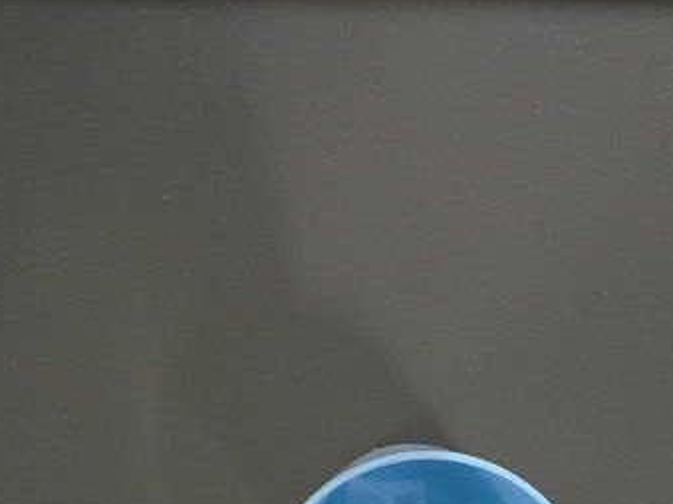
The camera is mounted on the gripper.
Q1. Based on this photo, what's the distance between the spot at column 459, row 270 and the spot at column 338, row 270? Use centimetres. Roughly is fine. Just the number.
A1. 4

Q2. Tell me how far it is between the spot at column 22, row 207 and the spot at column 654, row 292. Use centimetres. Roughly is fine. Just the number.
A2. 20

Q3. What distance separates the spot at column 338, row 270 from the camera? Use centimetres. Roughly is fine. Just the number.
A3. 29

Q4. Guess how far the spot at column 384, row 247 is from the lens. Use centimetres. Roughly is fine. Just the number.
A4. 29

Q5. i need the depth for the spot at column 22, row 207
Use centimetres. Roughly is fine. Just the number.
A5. 29

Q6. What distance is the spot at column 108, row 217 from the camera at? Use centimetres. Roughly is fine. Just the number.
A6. 29

